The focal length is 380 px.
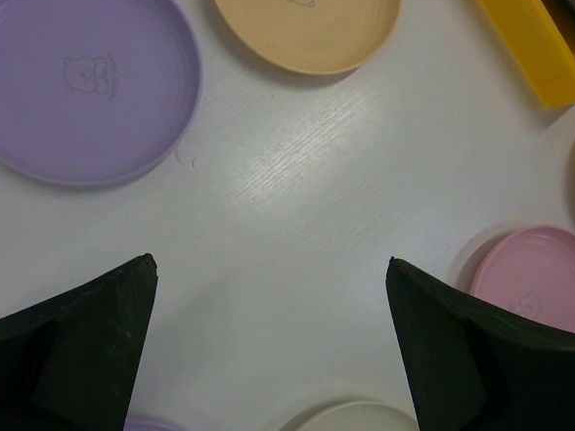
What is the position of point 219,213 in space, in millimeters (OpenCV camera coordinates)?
(-64, -2, 364)

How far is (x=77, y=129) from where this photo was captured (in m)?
0.332

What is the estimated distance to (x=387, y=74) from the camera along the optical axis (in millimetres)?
411

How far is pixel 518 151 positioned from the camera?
449 mm

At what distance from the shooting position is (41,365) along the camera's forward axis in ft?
0.257

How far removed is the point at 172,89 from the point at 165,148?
0.184 feet

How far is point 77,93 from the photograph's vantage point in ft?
1.095

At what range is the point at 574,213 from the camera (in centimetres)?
46.7

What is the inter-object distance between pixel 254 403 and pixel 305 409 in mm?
52

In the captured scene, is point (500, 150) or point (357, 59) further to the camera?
point (500, 150)

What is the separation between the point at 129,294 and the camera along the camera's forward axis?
122 millimetres

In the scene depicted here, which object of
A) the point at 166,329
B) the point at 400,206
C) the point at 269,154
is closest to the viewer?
the point at 166,329

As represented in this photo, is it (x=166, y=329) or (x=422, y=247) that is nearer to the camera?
(x=166, y=329)

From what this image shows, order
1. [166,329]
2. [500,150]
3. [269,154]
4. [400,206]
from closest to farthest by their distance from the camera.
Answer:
[166,329] < [269,154] < [400,206] < [500,150]

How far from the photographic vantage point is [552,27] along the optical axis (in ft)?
1.291

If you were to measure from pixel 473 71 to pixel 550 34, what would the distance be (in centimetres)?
7.6

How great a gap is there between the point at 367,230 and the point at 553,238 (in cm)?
24.0

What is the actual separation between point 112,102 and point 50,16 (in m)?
0.086

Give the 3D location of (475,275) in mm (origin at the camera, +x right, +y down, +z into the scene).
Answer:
(207, 65, 415)

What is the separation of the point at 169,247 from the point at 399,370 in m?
0.270

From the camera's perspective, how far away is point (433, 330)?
0.101 meters

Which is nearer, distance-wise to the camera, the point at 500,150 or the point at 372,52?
the point at 372,52

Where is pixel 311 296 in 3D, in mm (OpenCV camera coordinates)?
(24, 81, 383)
